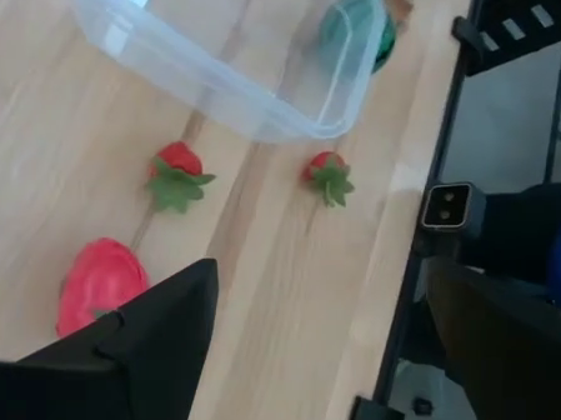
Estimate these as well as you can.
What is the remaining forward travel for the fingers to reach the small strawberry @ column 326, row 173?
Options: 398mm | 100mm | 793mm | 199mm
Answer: 199mm
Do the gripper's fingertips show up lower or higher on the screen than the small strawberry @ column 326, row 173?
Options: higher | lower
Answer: lower
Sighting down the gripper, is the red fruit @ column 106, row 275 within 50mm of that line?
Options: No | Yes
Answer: No
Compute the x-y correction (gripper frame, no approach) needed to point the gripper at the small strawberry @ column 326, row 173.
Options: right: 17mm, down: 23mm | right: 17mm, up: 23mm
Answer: right: 17mm, down: 23mm
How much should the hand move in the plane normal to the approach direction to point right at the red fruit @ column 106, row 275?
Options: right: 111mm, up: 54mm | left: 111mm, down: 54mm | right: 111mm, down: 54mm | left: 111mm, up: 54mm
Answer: left: 111mm, down: 54mm
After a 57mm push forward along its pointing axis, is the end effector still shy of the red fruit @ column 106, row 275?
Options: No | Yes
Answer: Yes
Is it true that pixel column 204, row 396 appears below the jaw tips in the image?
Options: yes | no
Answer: yes
